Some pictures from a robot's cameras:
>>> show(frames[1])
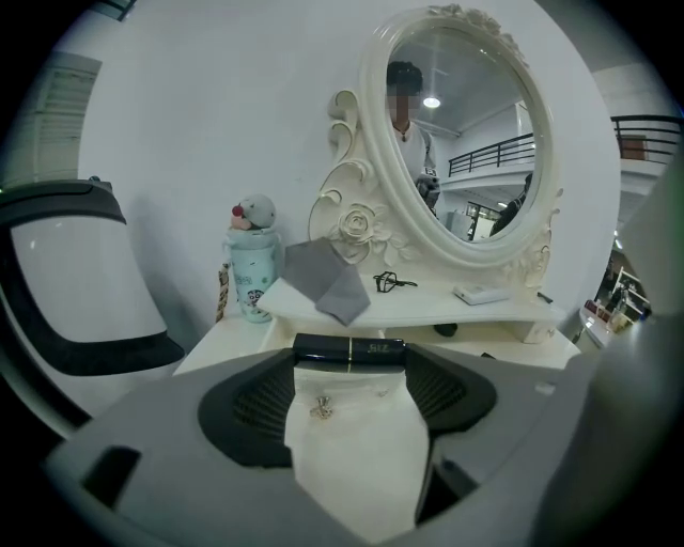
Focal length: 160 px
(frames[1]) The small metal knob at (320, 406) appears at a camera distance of 138 millimeters.
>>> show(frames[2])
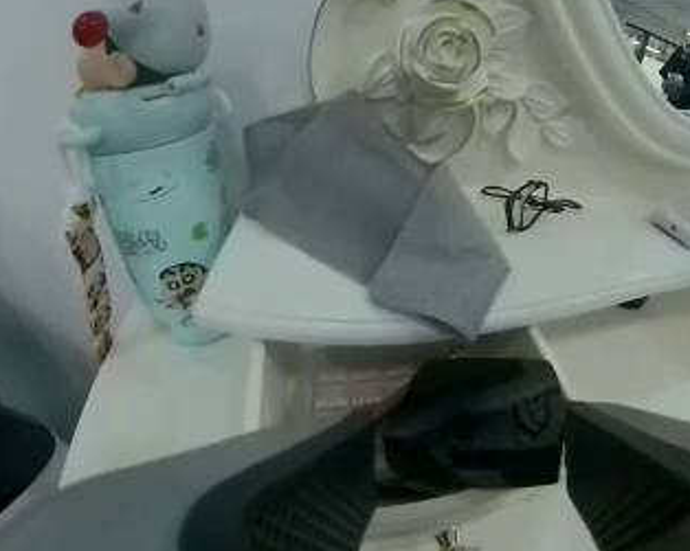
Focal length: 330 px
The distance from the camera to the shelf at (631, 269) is 161 millimeters.
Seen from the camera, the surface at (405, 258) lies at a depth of 155 millimeters.
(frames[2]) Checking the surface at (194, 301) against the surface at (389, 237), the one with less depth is the surface at (389, 237).
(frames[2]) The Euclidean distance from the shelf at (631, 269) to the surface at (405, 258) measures 154 millimeters.
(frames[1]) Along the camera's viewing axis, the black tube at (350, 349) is 89 millimeters out.
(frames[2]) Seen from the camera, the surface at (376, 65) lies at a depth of 184 millimeters.
